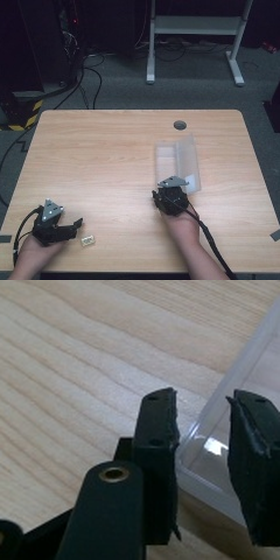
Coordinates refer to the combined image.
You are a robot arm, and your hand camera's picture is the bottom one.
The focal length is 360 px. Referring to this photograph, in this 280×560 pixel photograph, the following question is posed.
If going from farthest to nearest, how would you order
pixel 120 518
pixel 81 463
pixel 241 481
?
1. pixel 81 463
2. pixel 241 481
3. pixel 120 518

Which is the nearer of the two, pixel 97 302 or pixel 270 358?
pixel 270 358

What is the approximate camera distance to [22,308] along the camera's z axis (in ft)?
0.51

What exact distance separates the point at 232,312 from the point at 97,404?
67 mm

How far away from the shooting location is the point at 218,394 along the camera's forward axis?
125mm

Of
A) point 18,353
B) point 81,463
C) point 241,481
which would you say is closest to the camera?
point 241,481

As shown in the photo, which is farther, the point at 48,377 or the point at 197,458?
the point at 48,377

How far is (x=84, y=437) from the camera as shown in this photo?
126 millimetres

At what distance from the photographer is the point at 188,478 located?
0.11 m

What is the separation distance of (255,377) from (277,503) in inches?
2.62

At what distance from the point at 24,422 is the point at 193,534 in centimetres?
7.0

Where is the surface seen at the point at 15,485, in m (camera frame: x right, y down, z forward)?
(-0.040, 0.021, 0.121)

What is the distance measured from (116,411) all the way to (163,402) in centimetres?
4.0

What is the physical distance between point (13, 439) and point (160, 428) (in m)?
0.07

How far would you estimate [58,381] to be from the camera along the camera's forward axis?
0.14 m

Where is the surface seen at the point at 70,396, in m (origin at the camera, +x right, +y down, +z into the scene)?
(-0.025, -0.009, 0.134)

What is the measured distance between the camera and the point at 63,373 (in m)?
0.14

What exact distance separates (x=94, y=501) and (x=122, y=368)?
8.0cm

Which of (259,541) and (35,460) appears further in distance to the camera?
(35,460)

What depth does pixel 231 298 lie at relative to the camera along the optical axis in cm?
14.8

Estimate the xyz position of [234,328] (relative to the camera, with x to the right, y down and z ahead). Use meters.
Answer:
(0.038, -0.037, 0.140)

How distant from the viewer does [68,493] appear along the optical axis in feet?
0.39

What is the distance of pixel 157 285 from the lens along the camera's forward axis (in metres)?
0.15
